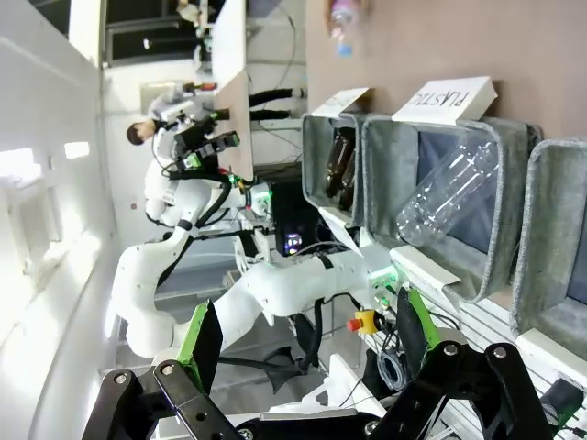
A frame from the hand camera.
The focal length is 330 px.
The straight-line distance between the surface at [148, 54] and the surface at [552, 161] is 16.6 ft.
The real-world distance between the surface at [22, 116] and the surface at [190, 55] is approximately 9.2 ft.
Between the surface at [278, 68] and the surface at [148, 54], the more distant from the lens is the surface at [148, 54].
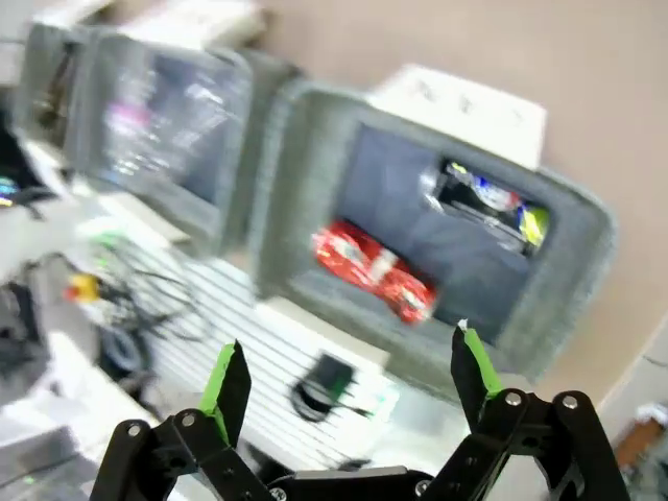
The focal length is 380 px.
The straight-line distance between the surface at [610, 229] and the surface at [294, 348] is 1.3 ft.
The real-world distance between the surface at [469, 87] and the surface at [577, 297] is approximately 0.7 ft.
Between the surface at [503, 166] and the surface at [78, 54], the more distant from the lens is the surface at [78, 54].
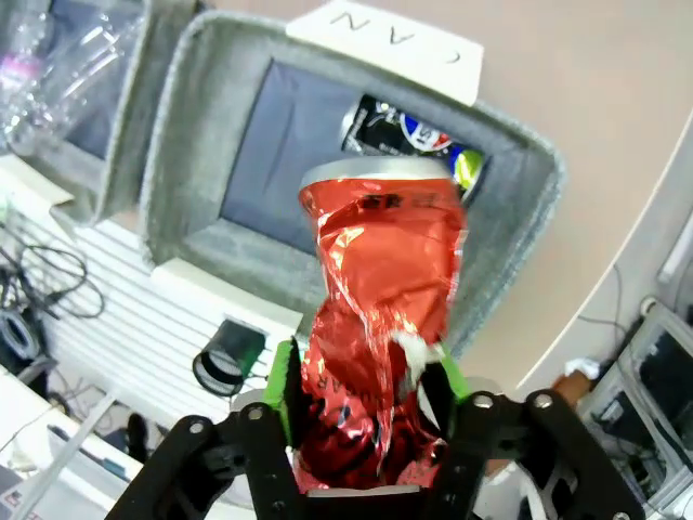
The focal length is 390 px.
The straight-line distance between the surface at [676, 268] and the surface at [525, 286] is 4.0 ft.
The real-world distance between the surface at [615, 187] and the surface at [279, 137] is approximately 1.1 ft.
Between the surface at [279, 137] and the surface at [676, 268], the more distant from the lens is the surface at [676, 268].
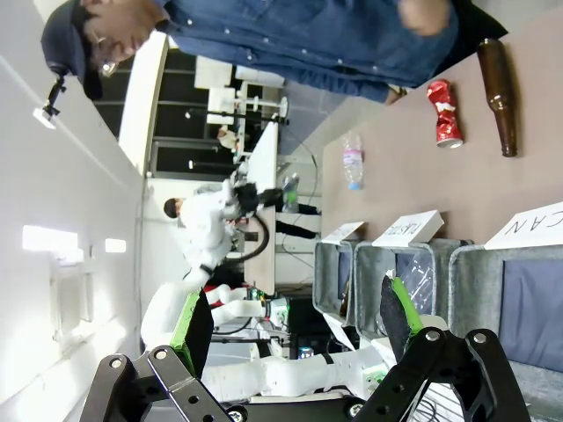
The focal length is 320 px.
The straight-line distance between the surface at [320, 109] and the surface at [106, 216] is 9.1 ft.
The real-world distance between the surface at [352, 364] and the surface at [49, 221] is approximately 8.2 ft.
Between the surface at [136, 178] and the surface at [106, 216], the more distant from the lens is the surface at [136, 178].
